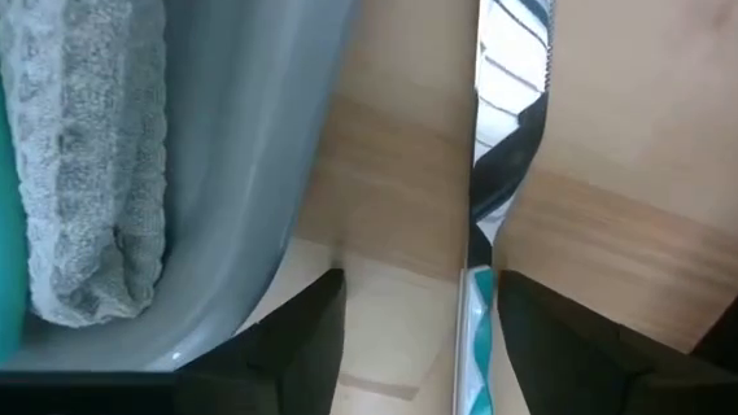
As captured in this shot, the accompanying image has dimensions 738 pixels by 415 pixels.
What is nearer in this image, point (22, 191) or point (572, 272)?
point (22, 191)

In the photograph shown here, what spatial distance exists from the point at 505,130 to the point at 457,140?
0.01 m

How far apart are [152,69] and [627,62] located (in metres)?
0.09

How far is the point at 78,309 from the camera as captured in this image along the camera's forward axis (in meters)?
0.09

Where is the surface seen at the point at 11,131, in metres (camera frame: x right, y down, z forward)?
(-0.058, -0.012, 0.070)

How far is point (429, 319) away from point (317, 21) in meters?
0.07

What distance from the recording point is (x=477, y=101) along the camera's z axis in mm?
85

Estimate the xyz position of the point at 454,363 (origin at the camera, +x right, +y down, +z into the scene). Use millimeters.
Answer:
(23, 42, 112)

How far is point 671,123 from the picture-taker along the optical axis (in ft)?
0.30

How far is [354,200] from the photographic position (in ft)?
0.29

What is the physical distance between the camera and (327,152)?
86mm

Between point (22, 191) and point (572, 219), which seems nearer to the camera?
point (22, 191)

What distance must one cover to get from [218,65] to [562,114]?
70 millimetres

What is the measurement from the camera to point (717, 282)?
4.41 inches

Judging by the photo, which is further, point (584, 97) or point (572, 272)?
point (572, 272)

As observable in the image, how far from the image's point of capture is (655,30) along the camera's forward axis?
0.269ft

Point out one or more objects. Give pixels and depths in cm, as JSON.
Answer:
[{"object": "knife", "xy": [487, 301], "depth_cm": 9.8}]

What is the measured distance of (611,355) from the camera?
61 millimetres
